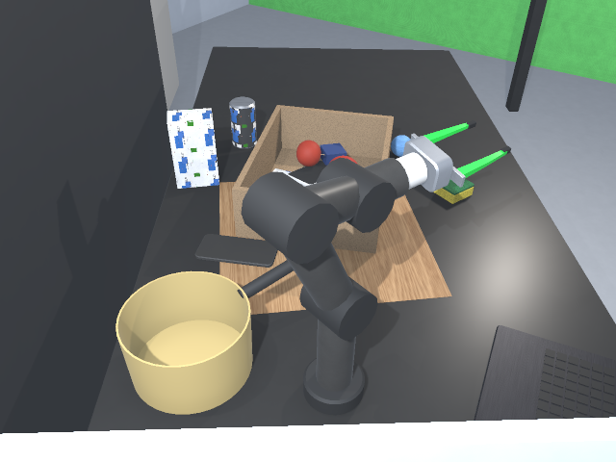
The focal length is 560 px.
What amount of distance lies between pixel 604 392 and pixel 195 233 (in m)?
0.828

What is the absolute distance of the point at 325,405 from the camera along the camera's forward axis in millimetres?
839

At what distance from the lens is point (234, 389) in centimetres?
87.6

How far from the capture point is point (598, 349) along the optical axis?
0.957 meters

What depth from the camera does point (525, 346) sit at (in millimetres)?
948

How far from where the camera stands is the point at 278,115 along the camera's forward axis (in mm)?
1410

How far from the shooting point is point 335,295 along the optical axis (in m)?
0.705

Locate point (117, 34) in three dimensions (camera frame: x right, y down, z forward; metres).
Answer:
(-0.551, -0.572, 1.648)

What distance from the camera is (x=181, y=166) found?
4.294ft

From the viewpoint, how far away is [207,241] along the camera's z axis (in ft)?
3.853

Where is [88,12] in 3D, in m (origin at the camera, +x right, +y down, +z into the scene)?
(-0.547, -0.545, 1.415)

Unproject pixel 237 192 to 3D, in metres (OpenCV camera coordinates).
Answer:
(-0.142, -0.078, 1.129)

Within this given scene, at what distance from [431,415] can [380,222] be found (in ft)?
1.080

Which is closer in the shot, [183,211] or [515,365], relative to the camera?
[515,365]

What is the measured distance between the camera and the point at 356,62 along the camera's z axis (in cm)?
200.6

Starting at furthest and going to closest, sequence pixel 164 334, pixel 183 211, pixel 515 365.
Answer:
pixel 183 211 → pixel 164 334 → pixel 515 365

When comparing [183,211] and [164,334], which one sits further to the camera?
[183,211]

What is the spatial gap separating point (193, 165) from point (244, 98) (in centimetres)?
26.3

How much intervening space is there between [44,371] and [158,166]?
42.79 inches

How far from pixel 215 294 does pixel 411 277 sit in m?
0.390

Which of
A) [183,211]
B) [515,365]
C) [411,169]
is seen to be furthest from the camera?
[183,211]

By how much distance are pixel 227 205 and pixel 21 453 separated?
900 millimetres
